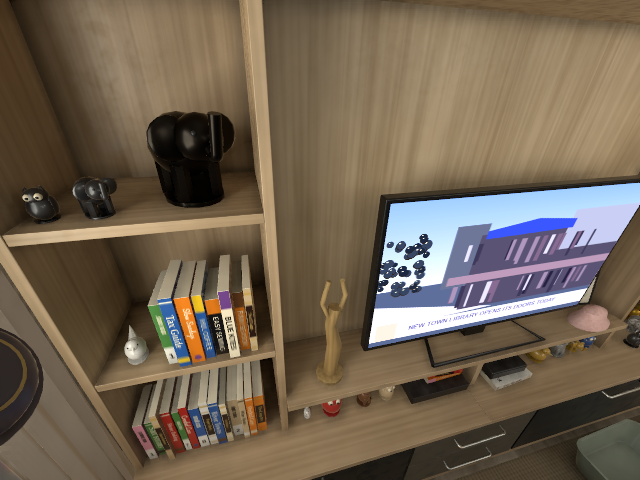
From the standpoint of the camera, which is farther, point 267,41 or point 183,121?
point 267,41

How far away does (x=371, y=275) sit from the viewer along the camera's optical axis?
0.92 m

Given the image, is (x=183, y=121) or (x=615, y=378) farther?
(x=615, y=378)

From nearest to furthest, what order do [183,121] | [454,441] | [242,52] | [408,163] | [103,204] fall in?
[183,121], [103,204], [242,52], [408,163], [454,441]

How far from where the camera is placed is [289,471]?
96.2cm

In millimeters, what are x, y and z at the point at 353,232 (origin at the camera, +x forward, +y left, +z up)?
(998, -118, 26)

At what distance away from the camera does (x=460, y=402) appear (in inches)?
46.52

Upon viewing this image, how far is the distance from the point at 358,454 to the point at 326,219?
842 millimetres

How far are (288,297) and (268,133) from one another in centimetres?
67.3

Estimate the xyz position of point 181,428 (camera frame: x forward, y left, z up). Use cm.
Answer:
(94.2, 46.0, -62.6)

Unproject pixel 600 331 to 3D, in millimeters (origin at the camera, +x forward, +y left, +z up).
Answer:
(1274, -1259, -411)

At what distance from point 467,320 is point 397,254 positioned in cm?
52.5

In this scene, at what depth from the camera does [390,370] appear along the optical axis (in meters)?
1.08

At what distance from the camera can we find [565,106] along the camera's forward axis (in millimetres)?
964

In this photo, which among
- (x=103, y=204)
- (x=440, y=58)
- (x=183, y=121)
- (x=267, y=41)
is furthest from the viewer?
(x=440, y=58)

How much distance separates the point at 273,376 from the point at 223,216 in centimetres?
93.3

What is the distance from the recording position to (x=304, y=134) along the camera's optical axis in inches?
31.21

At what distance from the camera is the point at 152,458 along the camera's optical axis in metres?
0.98

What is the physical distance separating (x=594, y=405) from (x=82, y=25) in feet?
7.86

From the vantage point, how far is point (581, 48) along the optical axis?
2.874 feet

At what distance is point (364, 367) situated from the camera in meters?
1.09

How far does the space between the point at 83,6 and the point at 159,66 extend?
0.550 feet

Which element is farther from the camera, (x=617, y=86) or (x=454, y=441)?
(x=454, y=441)
